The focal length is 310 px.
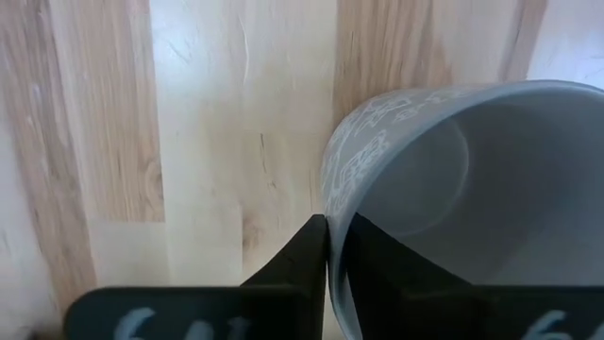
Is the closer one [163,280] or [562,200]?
[562,200]

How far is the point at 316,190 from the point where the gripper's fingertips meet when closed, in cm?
6.6

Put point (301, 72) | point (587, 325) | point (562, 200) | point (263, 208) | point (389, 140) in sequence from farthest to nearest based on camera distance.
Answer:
point (263, 208), point (301, 72), point (562, 200), point (389, 140), point (587, 325)

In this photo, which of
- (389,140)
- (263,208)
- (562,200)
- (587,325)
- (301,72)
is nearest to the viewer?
(587,325)

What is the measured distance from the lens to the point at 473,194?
0.162 m

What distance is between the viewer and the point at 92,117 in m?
0.154

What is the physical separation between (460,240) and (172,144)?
0.158 m

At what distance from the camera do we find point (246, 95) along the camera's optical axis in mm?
156

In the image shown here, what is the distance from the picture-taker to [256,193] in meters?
0.173

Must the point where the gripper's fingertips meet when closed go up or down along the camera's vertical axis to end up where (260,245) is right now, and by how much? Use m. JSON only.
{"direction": "down", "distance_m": 0.024}

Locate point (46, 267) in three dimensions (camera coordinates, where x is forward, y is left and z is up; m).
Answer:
(0.177, 0.151, -0.055)

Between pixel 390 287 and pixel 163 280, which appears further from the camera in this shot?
pixel 163 280

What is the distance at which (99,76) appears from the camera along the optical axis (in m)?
0.148

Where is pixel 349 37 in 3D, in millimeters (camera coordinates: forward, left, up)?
(151, -22, 67)

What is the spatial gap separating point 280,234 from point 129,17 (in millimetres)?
135

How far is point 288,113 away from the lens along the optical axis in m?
0.160

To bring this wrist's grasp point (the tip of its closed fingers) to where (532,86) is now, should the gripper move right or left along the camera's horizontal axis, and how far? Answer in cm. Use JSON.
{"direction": "right", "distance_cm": 4.9}

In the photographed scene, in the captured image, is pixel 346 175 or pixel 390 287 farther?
pixel 346 175

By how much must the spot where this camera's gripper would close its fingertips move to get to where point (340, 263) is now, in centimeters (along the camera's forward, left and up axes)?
(-2.4, 0.0, -0.6)

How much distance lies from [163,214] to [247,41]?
0.345 ft

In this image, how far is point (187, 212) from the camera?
17.3cm

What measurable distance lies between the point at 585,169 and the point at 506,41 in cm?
8.1

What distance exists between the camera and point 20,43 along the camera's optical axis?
0.466ft

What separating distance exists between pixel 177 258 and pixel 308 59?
13.6cm

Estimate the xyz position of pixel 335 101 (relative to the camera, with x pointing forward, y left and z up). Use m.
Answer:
(0.160, -0.016, 0.038)

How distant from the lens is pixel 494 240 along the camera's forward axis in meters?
0.145

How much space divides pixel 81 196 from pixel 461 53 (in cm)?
21.7
